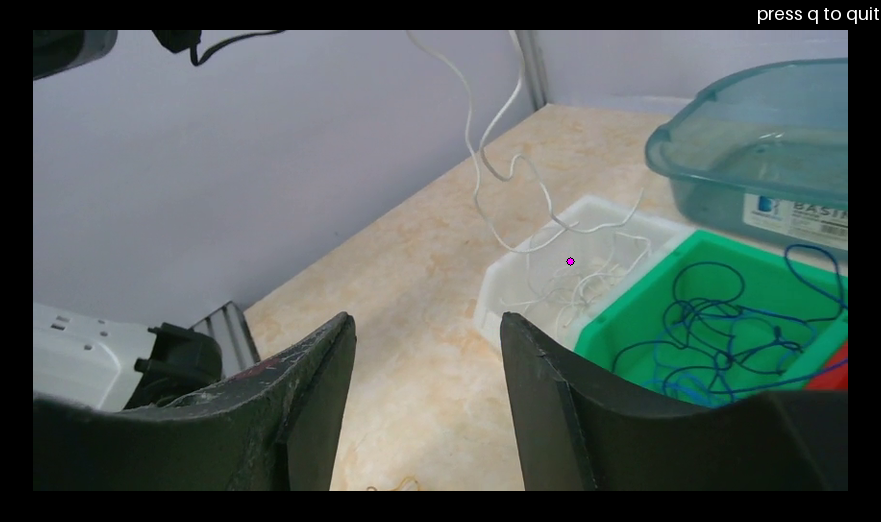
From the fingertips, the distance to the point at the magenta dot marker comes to 12.9 inches.
